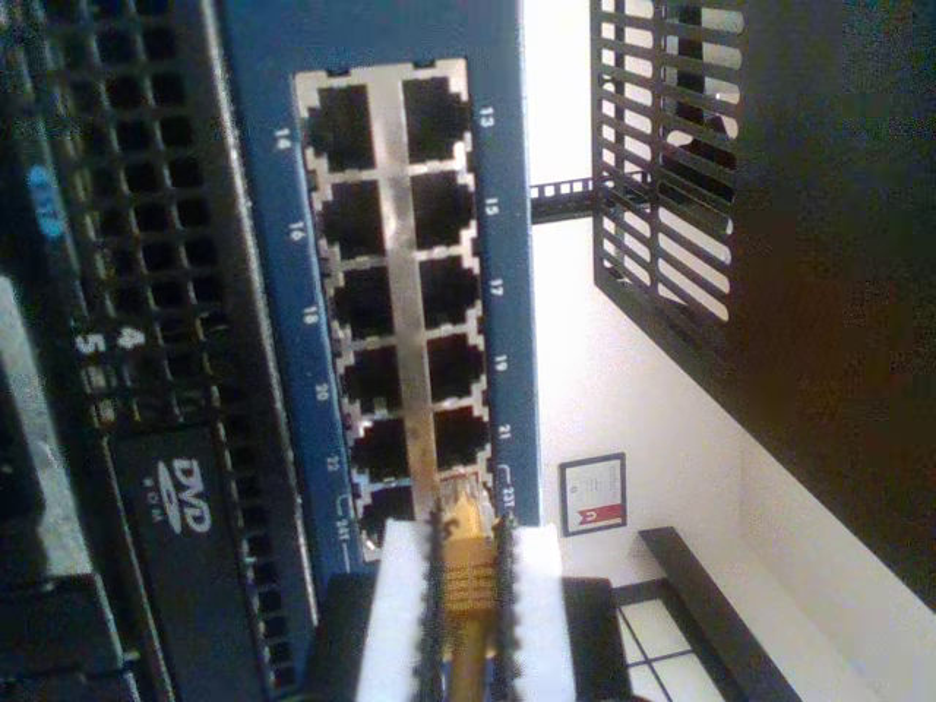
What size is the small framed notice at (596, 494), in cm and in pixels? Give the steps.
Real size ≈ 30.6 cm
Edge pixels: (560, 496), (624, 493)
Size in the image = √((624 - 560)² + (496 - 493)²) = 64 px
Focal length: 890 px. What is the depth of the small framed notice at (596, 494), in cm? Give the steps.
Depth = focal length × real size / size in the image = 890 × 30.6 / 64 = 425.5 cm
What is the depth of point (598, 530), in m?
4.104
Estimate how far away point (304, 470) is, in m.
0.150
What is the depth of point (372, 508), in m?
0.161
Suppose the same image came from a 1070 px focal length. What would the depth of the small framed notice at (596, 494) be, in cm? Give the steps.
Depth = focal length × real size / size in the image = 1070 × 30.6 / 64 = 511.6 cm
